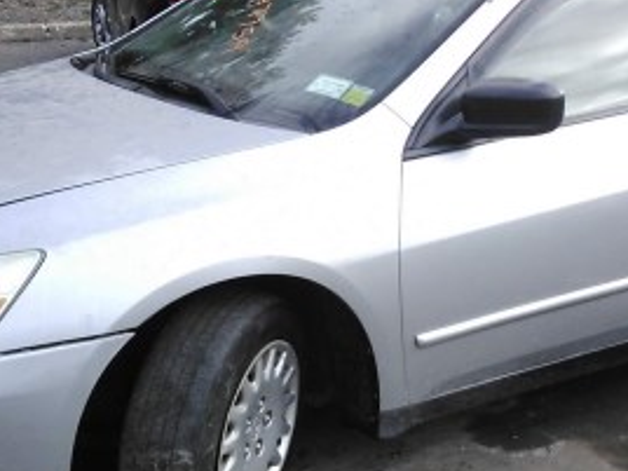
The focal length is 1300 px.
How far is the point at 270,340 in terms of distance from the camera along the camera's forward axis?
333cm

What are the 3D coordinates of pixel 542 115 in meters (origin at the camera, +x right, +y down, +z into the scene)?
(0.60, -0.32, 3.42)

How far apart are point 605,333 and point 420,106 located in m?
1.00

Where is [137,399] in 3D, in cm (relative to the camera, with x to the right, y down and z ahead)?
(-42, 39, 314)

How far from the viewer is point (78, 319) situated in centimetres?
299

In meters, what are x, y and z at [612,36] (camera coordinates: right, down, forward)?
(0.92, -0.61, 3.97)

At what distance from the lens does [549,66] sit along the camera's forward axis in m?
3.81

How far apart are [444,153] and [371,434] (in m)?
0.81

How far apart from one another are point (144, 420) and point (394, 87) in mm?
1151

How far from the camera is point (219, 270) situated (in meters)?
3.15

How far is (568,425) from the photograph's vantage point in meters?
4.21

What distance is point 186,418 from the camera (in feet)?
10.2

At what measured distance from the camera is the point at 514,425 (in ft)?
13.8

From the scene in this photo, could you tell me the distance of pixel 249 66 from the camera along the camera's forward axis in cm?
392

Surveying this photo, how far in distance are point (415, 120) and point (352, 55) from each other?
1.23 feet

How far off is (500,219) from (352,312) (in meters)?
0.52

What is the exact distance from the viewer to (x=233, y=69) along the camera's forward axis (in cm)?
394
